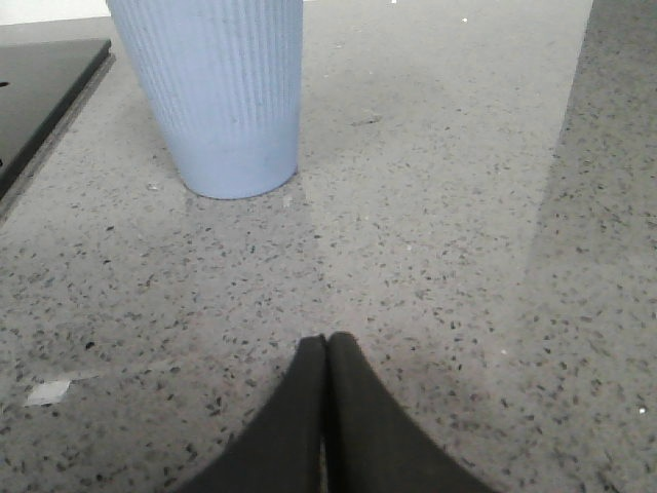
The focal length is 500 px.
Q1. The pale blue ribbed cup located at (214, 92) or point (337, 367): which one is farther away from the camera?
A1. pale blue ribbed cup located at (214, 92)

Q2. how much behind point (339, 377) is point (548, 171)
Measure in centimeters. Round it.
A2. 15

Q3. Is point (632, 118) nearer to the camera than point (436, 327), or the other way round?
A3. point (436, 327)

